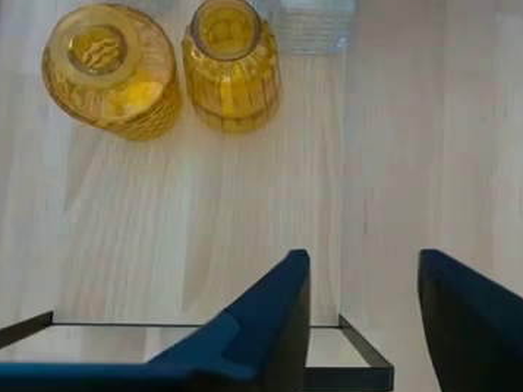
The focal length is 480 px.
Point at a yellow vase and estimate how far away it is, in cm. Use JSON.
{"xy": [107, 59], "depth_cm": 24.5}
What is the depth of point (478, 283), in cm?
8.6
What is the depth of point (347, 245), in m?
0.396
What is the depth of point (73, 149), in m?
0.327
